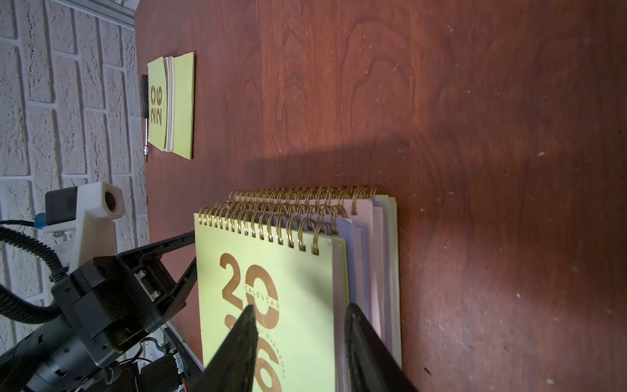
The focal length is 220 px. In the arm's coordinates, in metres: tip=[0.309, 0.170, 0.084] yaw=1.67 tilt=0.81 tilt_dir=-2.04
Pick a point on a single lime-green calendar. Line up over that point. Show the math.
Single lime-green calendar: at (171, 102)
Where the gripper would land: (321, 306)
Offset right in the picture ~ -0.373 m
Offset up in the picture ~ 0.178 m
Picture right, in the arm's axes = (cos(yaw), sin(yaw)) = (cos(1.67), sin(1.67)) = (-0.099, 0.995)
Picture up, in the arm's axes = (-sin(yaw), cos(yaw)) = (-0.995, -0.099)
Move = offset right * picture right + offset up * picture up = -0.373 * (-0.099, 0.995) + 0.178 * (-0.995, -0.099) = (-0.140, -0.389) m
Goal = tip + move = (0.309, 0.170) + (-0.140, -0.389) = (0.169, -0.219) m
Distance to move = sqrt((-0.140)**2 + (-0.389)**2) = 0.413 m
Lined up before the move (within 0.02 m)? 0.413 >= 0.02, so no
